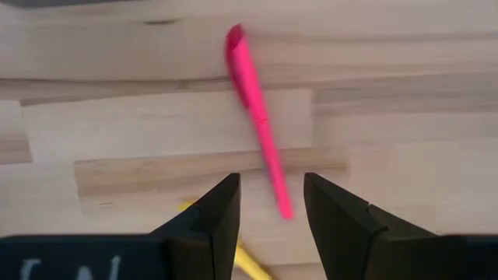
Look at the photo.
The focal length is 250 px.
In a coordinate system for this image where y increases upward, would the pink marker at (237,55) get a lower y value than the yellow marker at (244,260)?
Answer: no
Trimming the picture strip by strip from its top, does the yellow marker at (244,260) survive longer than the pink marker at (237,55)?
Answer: yes
